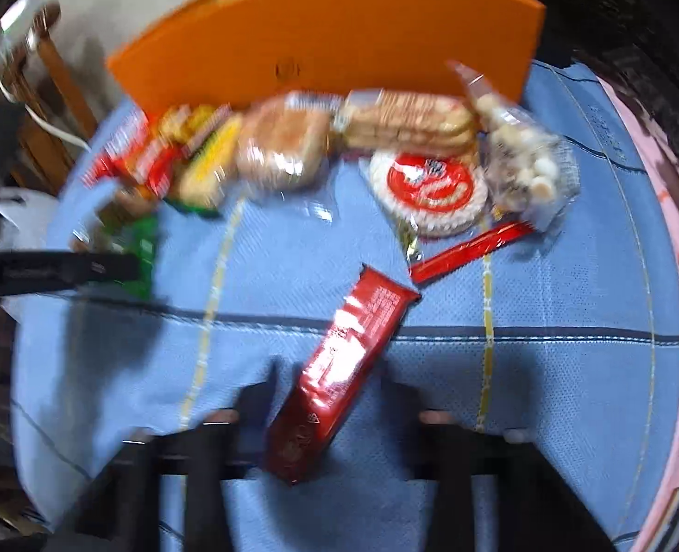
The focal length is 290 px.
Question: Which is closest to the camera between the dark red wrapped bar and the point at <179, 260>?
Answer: the dark red wrapped bar

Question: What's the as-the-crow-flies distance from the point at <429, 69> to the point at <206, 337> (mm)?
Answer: ~210 mm

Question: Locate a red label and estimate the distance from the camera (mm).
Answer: <429, 191>, 142 mm

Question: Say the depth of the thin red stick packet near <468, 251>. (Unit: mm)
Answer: ~135 mm

